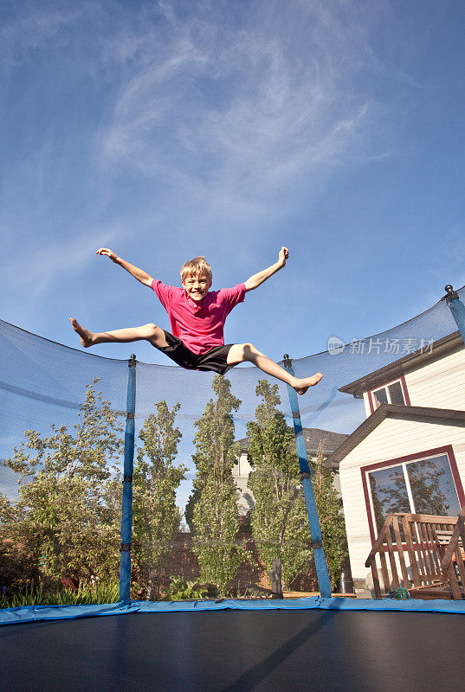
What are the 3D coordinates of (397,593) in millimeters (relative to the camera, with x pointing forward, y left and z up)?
(2674, -1010, -1523)

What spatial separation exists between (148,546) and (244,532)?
0.93 meters

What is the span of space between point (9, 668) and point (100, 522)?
2.23 meters

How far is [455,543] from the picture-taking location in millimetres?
2814

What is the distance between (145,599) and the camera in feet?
10.6

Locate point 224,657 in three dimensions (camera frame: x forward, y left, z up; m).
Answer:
(1.09, 0.02, -0.78)

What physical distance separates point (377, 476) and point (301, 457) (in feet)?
6.82

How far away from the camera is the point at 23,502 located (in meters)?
2.76

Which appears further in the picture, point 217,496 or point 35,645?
point 217,496

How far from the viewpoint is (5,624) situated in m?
2.05

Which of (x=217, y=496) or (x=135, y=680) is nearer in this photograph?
(x=135, y=680)

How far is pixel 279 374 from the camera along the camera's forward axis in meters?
1.87

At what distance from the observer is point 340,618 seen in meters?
1.92

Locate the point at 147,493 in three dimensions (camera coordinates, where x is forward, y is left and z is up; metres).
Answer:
(3.57, 0.69, -1.21)

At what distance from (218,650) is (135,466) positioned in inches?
99.7

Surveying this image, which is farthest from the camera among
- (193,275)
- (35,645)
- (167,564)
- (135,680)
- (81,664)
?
(167,564)

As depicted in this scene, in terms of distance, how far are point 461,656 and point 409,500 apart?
3.69 m

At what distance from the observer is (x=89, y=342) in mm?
1774

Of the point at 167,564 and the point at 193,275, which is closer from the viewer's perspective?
the point at 193,275

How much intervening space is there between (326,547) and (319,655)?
449 cm

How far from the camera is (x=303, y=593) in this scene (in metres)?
3.56

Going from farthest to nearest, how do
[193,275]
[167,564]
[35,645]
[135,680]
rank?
[167,564] > [193,275] > [35,645] > [135,680]

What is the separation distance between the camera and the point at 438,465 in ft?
13.6
